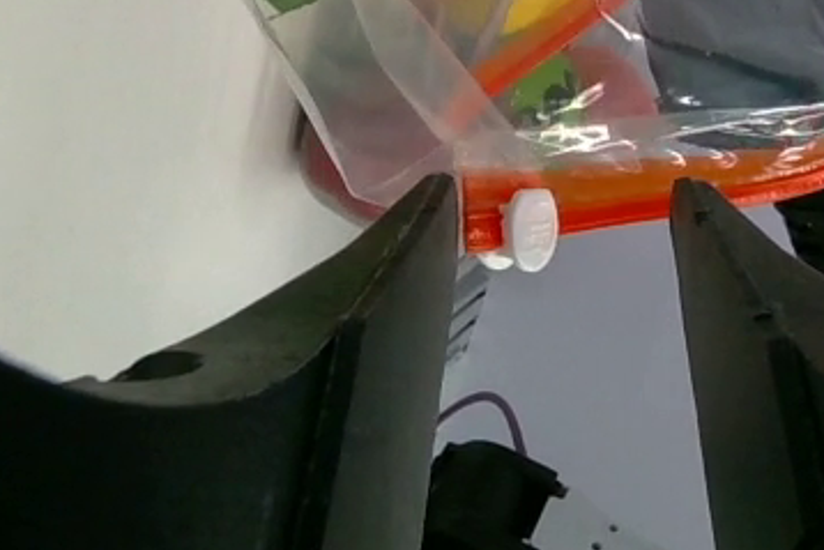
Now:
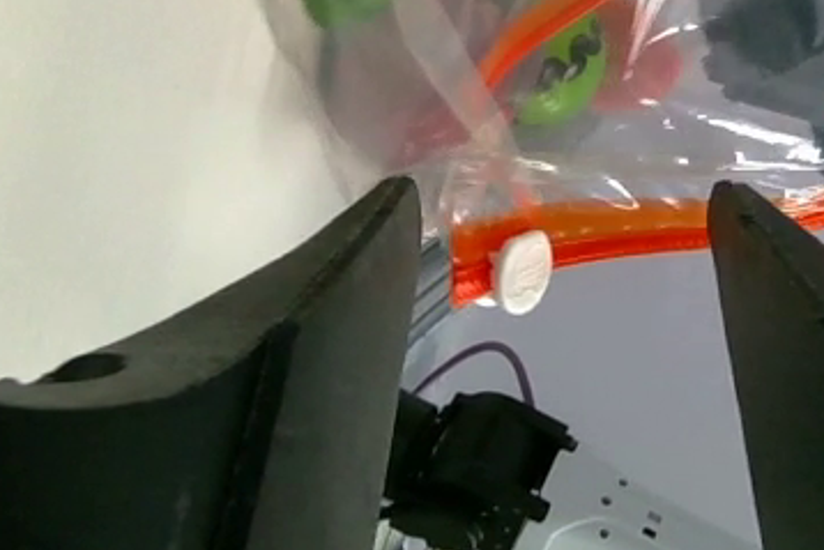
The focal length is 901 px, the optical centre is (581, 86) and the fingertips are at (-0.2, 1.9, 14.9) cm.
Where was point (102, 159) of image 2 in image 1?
[92, 193]
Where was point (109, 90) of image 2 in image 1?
[98, 124]
